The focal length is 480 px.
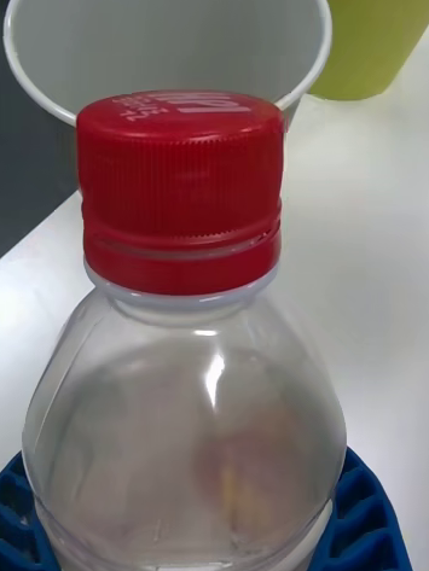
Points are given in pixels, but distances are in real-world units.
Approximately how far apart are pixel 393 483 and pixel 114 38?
445 mm

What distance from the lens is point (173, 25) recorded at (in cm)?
40.9

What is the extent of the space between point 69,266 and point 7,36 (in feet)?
0.767

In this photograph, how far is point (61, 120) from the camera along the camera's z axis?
0.860 ft

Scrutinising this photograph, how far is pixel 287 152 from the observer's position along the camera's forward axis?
1.798 ft

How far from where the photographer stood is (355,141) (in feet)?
1.839

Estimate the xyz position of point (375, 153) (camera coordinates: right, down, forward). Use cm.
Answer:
(18.3, -15.1, 55.4)

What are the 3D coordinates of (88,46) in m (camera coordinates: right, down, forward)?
(-0.103, -0.195, 0.382)

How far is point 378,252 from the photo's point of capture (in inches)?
19.68

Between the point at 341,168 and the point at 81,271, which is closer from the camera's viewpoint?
the point at 81,271

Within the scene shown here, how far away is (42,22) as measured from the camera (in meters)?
0.329

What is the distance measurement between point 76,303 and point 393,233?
335 millimetres

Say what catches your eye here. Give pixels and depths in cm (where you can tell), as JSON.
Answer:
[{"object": "plastic bottle", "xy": [184, 432]}, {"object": "gray bin", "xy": [167, 35], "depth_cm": 41.6}]

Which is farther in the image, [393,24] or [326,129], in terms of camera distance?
[326,129]

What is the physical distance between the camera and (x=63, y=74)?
363 millimetres

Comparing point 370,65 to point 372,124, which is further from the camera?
point 372,124

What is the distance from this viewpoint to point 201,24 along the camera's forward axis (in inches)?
16.01

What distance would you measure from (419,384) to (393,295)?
9.0cm
